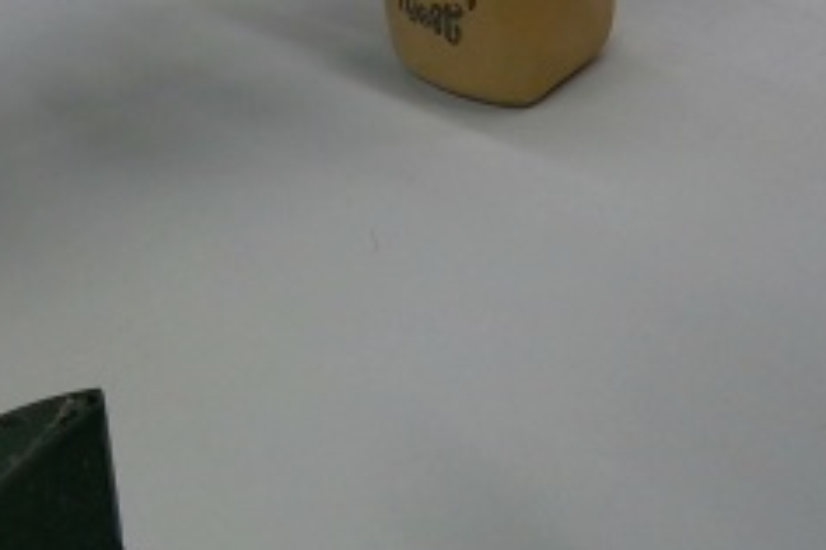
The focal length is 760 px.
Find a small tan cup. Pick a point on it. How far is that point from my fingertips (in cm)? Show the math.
Where the fingertips would meet: at (475, 408), depth ≈ 11.2 cm
Small tan cup: at (495, 5), depth ≈ 24.6 cm
Ahead = object depth - fingertip depth = 24.6 - 11.2 = 13.4 cm
Right of the fingertips ≈ 1.7 cm
Down from the fingertips ≈ -12.3 cm
Straight-line distance = √(ahead² + right² + down²) = √(13.4² + 1.7² + (-12.3)²) = 18.3 cm
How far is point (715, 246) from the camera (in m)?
0.21
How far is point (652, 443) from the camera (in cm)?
17.4
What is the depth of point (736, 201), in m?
0.22
